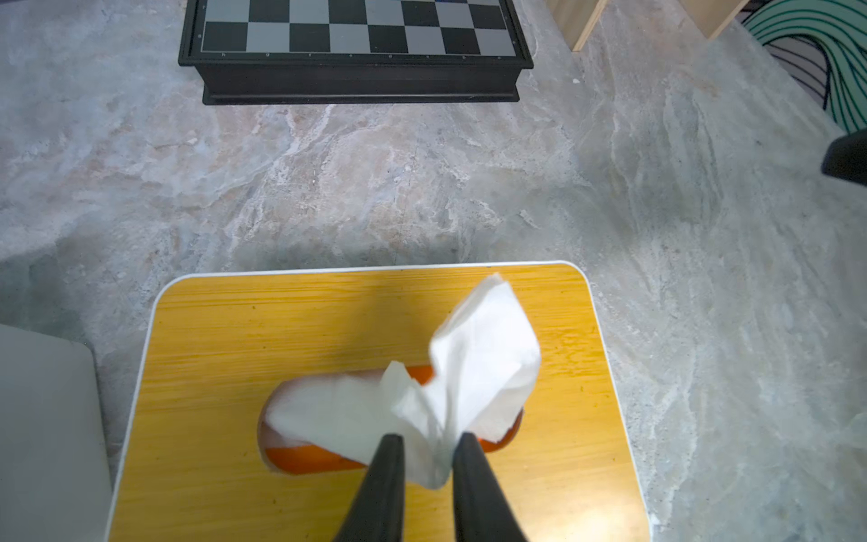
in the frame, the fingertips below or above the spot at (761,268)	below
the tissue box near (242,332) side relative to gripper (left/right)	left
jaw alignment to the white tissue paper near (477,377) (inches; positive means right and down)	(0.6, -0.8)
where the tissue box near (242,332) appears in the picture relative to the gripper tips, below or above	above
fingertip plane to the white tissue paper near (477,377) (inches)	0.3
